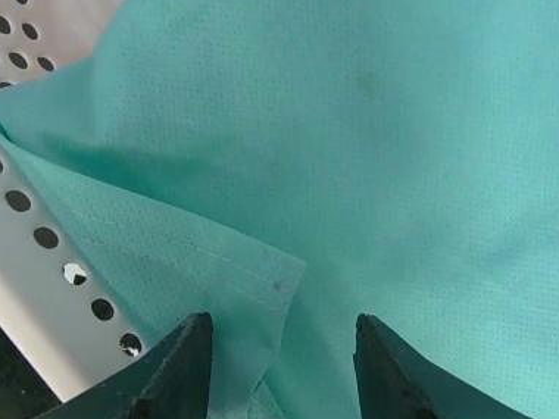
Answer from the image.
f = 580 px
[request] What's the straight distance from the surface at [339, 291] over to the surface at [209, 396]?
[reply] roughly 4.6 centimeters
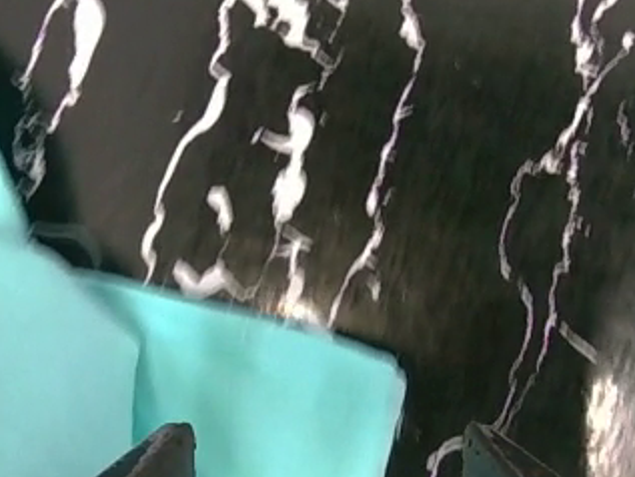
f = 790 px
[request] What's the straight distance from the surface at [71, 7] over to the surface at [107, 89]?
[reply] roughly 2.6 centimeters
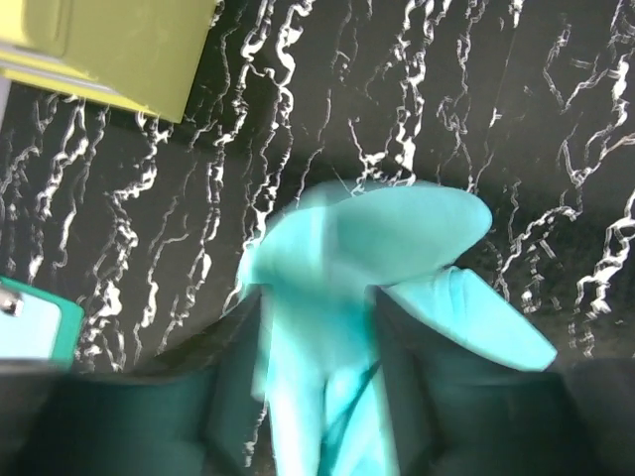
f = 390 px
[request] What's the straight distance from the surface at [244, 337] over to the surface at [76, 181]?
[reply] roughly 46.5 centimeters
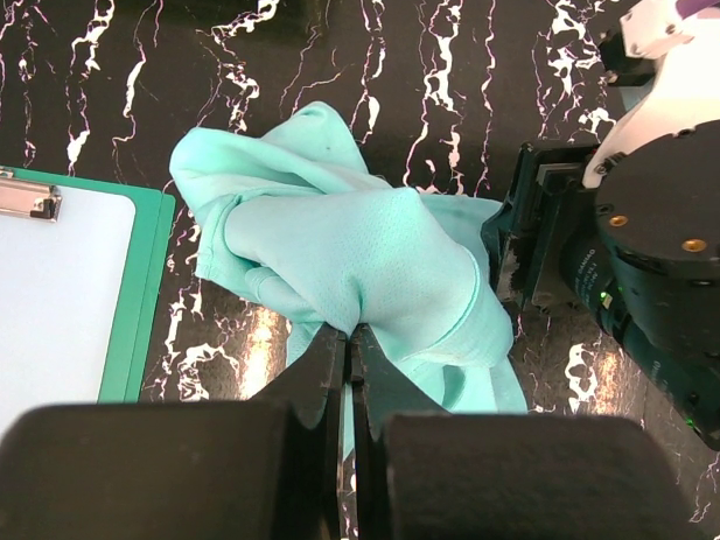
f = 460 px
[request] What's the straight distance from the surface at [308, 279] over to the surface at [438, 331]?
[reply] roughly 4.8 centimeters
